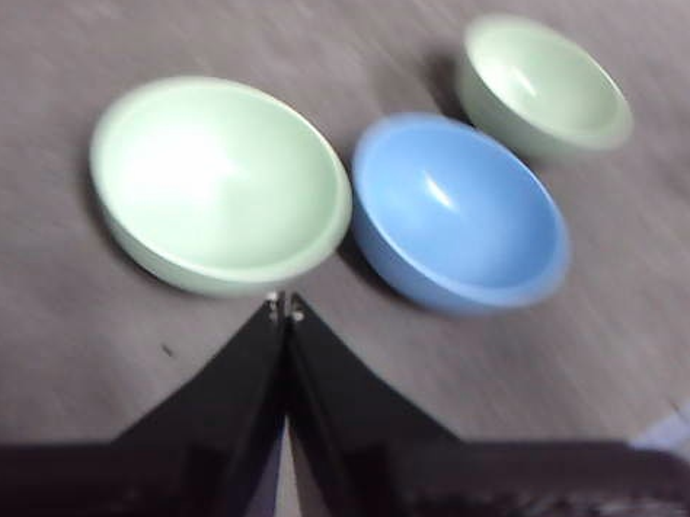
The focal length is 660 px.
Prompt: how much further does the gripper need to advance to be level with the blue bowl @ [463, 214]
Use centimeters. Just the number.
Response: 29.9

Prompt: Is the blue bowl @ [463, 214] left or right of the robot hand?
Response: right

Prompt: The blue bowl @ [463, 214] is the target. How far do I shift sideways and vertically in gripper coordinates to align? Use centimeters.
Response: right 12.2; down 10.6

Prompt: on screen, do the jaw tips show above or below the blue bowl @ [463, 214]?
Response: below

